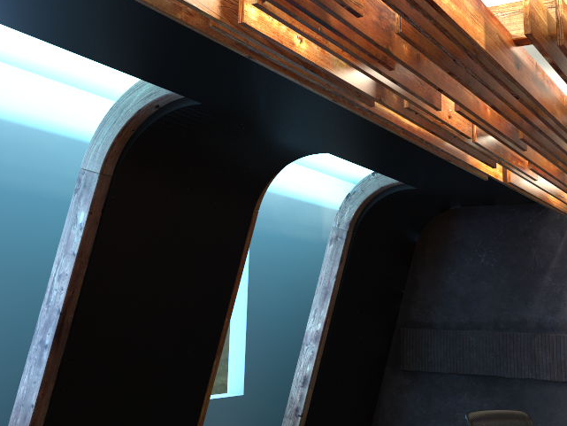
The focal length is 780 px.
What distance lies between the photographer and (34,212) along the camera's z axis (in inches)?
226

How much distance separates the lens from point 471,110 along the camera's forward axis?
157 inches

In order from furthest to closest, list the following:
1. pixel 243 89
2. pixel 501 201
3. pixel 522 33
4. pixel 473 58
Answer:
pixel 501 201 → pixel 243 89 → pixel 522 33 → pixel 473 58

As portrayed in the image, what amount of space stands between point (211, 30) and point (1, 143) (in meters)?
3.04

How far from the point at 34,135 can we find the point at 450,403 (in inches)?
205

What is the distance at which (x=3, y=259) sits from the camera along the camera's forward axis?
5508 mm

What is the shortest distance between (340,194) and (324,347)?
286 cm

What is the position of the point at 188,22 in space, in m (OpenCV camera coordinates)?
(-0.36, -0.72, 2.89)

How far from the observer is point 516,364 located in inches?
320

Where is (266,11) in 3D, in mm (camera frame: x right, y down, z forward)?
(-61, -725, 2745)

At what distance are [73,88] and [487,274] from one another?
4770 mm

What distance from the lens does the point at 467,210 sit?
28.2 ft

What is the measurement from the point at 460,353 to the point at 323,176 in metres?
2.64

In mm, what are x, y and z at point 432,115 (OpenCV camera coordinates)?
(802, -523, 4137)

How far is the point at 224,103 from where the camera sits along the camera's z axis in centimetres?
446

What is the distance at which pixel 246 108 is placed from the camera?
4.56 metres

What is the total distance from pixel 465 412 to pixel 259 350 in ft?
7.38

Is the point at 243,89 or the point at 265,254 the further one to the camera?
the point at 265,254

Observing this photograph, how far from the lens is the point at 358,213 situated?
752 centimetres

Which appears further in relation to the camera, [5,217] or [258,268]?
[258,268]

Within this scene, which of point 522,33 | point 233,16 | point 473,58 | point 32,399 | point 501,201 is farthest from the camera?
point 501,201

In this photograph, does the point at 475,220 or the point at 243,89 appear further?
the point at 475,220

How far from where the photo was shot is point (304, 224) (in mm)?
9152
